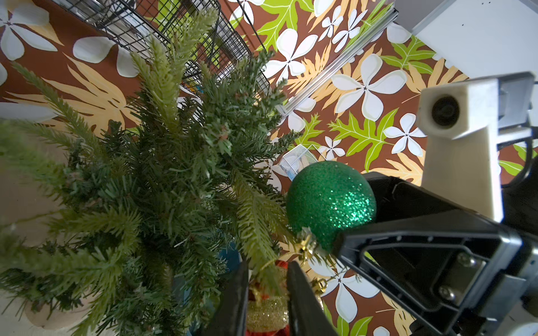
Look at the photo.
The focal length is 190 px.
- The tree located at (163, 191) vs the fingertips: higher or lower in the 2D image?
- Higher.
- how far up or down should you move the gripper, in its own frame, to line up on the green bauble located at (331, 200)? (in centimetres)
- 2.4 cm up.
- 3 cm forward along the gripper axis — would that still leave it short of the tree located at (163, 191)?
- Yes.
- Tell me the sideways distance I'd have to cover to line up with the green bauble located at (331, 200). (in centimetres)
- 3.6 cm right.
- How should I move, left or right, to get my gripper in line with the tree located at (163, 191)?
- Left.
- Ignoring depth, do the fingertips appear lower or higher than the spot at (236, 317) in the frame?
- Higher.
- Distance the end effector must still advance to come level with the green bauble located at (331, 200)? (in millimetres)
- About 24 mm.
